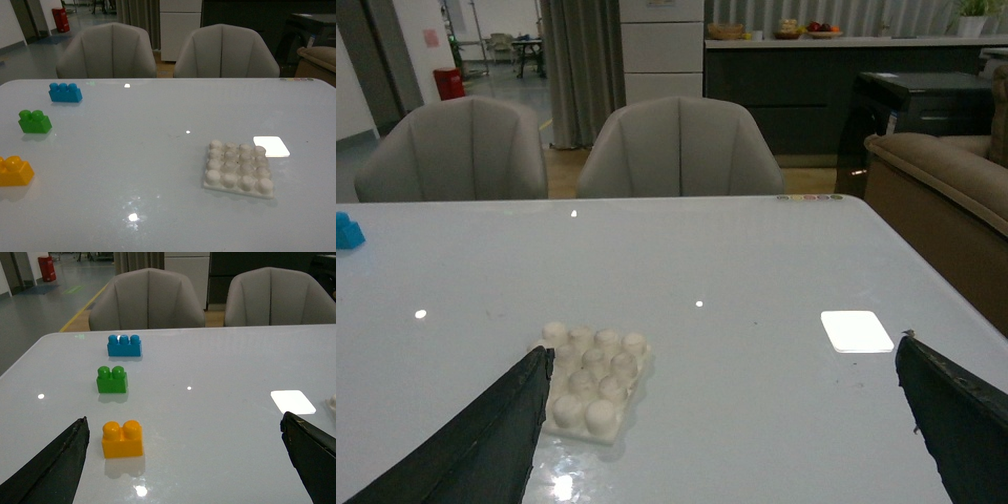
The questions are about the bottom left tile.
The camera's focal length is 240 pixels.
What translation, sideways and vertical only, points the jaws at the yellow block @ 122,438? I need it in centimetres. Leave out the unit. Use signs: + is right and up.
[-6.2, -21.9]
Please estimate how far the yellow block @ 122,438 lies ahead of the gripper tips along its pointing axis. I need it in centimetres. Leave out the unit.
18.9
